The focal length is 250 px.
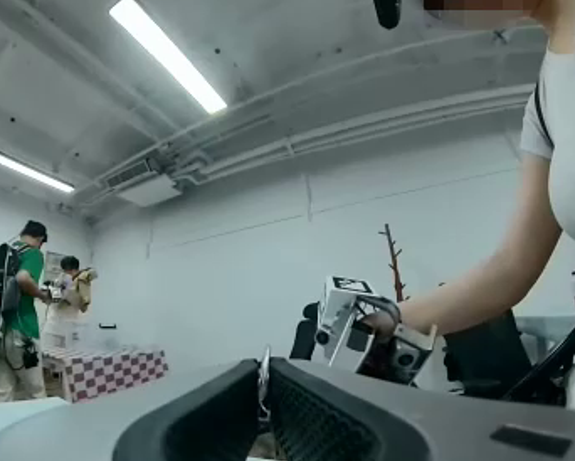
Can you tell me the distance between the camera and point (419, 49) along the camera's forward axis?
8.332 feet

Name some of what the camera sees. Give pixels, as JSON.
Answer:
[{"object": "fine wire", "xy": [264, 362]}]

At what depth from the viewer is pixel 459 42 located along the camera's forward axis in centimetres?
240.0

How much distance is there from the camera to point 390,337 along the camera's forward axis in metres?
0.28

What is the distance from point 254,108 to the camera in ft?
10.16

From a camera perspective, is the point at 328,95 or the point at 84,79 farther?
the point at 328,95

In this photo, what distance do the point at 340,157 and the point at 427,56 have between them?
1703mm

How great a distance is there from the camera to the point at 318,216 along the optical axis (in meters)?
3.03

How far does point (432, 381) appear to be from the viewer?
210.1 centimetres

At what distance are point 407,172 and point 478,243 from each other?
3.623ft

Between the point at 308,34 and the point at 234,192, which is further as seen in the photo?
the point at 234,192

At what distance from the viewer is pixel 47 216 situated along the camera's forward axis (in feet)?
10.80

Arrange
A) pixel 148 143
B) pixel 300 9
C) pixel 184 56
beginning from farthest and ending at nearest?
1. pixel 148 143
2. pixel 300 9
3. pixel 184 56

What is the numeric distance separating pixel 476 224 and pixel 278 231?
225.6cm

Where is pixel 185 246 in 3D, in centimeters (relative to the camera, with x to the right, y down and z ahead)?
(-145.7, 22.8, 346.0)

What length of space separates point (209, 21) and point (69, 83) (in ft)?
5.56

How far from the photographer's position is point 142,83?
2393mm

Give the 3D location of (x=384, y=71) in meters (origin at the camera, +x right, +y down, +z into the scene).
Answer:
(1.190, -1.902, 2.732)
